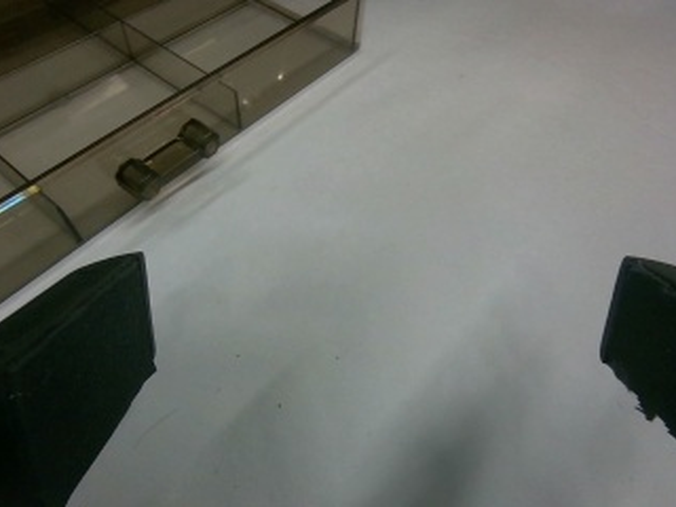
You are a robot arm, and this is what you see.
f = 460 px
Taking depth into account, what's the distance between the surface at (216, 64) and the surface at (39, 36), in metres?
0.08 metres

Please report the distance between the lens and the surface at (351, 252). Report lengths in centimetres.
15 centimetres

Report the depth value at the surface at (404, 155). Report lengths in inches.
7 inches

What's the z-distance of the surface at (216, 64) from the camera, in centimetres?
20 centimetres

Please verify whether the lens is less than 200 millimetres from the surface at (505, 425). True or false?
true

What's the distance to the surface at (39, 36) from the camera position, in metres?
0.20 metres

